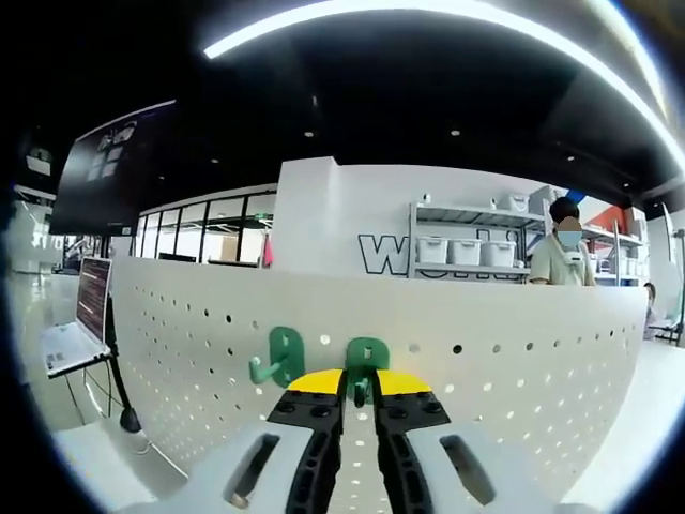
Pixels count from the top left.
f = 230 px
How far does the spot at pixel (288, 171) lie from the point of view of this shot?

about 2.71 m

Please compare the spot at pixel (212, 241) and the green hook at pixel (366, 359) and say which is nearer to the camera.

the green hook at pixel (366, 359)

Find the distance between the spot at pixel (231, 357) and the camera.

about 0.14 m

how far the spot at pixel (288, 171) from the green hook at pixel (366, 359)

about 3.01 m

Which is further into the scene, the spot at pixel (377, 224) or the spot at pixel (446, 376)?

the spot at pixel (377, 224)

Say whether the spot at pixel (240, 414) is located less than 0.1 m from the camera that shot this. Write 1 for yes and 0 for no.

0

